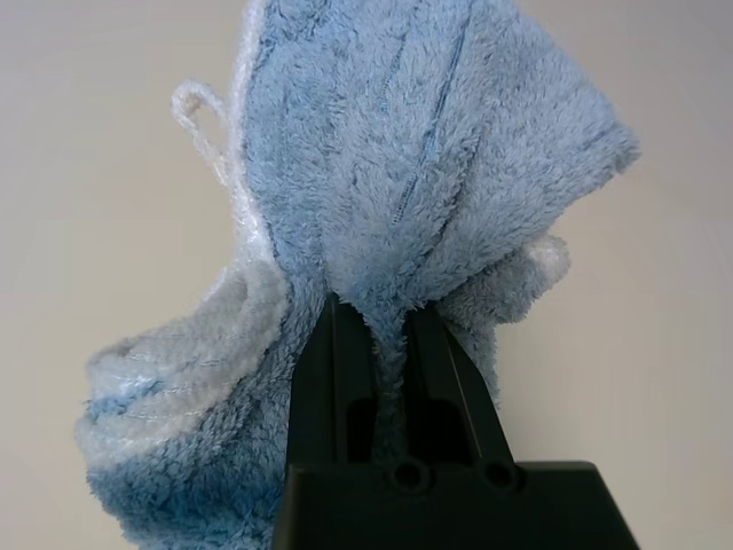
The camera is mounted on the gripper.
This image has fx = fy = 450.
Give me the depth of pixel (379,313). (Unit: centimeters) 10.9cm.
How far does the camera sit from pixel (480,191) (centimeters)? 11.0cm.
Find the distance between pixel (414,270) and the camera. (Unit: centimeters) 11.0cm.
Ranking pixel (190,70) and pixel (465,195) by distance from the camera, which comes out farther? Pixel (190,70).
